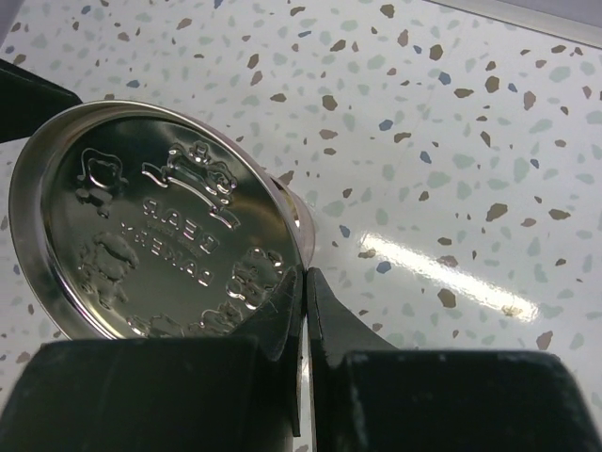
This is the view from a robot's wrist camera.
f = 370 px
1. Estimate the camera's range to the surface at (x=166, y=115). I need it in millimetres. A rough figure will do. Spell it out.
One hundred thirty-seven millimetres.
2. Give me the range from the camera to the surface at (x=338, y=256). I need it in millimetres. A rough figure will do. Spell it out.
Four hundred five millimetres.
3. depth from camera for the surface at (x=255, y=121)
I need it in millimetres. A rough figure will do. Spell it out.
Four hundred forty-three millimetres.
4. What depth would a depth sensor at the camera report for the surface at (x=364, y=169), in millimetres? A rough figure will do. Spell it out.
Four hundred ten millimetres.
